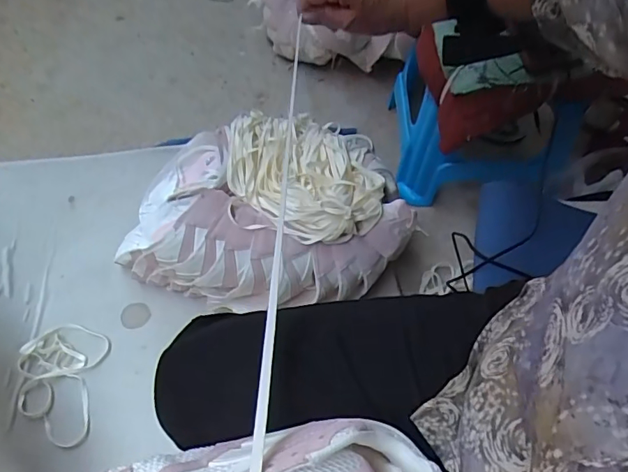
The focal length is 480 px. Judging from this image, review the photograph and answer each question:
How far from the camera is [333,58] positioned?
44.22 inches

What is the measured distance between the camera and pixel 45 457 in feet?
2.371

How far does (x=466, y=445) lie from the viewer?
12.46 inches

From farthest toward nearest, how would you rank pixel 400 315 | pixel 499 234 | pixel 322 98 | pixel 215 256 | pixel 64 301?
pixel 322 98 > pixel 64 301 > pixel 215 256 > pixel 499 234 > pixel 400 315

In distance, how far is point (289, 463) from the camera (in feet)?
0.960

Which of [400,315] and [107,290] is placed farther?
[107,290]

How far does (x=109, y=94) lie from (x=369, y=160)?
0.686 metres

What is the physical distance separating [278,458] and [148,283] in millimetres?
601

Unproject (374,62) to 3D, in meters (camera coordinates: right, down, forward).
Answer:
(0.133, -0.381, 1.064)

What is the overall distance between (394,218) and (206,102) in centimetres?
63.0

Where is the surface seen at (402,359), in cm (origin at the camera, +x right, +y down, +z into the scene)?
(6.8, 9.5, 37.4)

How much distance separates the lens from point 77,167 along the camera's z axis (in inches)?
39.12

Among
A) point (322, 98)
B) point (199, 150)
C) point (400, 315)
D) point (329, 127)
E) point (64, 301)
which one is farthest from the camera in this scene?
point (322, 98)

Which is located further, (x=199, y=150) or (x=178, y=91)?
(x=178, y=91)

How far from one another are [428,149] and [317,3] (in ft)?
1.472

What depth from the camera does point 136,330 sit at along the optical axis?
2.680ft

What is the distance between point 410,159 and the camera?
918mm

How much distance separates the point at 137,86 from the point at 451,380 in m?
1.046

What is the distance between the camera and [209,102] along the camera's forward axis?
1.142m

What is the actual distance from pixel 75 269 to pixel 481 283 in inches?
27.98

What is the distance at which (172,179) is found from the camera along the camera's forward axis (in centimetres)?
94.2

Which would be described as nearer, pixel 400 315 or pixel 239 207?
pixel 400 315

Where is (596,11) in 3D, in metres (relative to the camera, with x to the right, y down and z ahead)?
(0.196, -0.156, 0.336)
